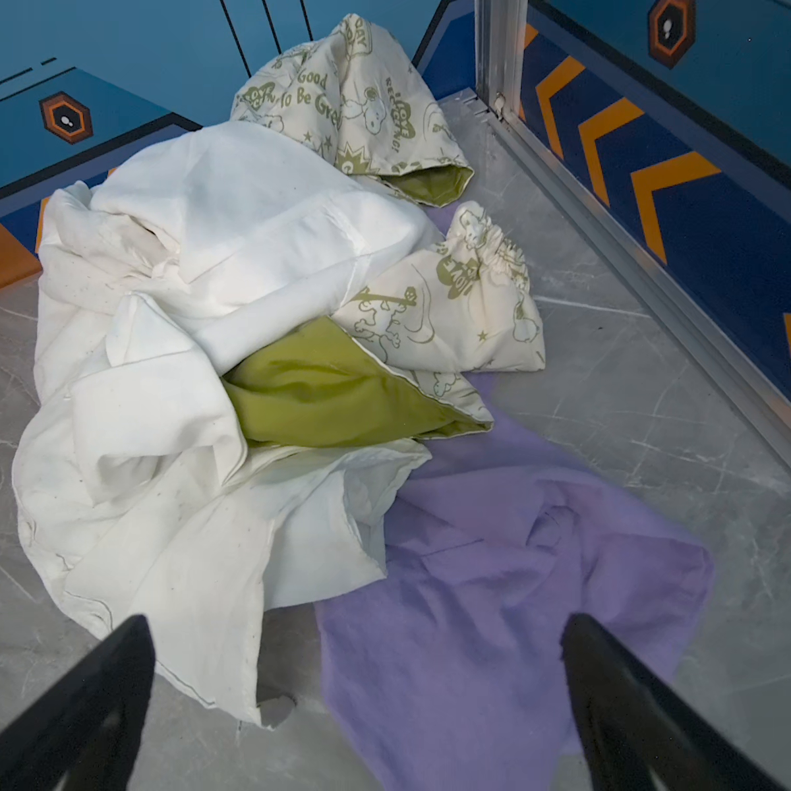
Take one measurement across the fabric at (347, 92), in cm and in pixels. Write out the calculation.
Actual size: about 17.5 cm
Opposite edges: (276, 58), (458, 145)
Size in the image = sqrt((458 - 276)^2 + (145 - 58)^2) = 202 px
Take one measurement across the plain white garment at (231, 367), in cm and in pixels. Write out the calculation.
Actual size: about 33.8 cm
Opposite edges: (192, 696), (260, 127)
Size in the image = sqrt((260 - 192)^2 + (696 - 127)^2) = 573 px
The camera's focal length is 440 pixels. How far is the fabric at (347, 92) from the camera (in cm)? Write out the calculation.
Distance from the camera = focal length * actual size / size in the image = 440 * 17.5 / 202 = 38.1 cm
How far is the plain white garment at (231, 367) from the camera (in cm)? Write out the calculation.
Distance from the camera = focal length * actual size / size in the image = 440 * 33.8 / 573 = 26.0 cm
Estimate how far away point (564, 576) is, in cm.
24.8
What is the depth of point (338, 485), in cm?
20.3
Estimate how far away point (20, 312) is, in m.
0.490
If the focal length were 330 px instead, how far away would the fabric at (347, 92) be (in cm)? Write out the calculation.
Distance from the camera = focal length * actual size / size in the image = 330 * 17.5 / 202 = 28.6 cm
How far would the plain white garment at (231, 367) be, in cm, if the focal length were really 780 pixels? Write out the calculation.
Distance from the camera = focal length * actual size / size in the image = 780 * 33.8 / 573 = 46.0 cm
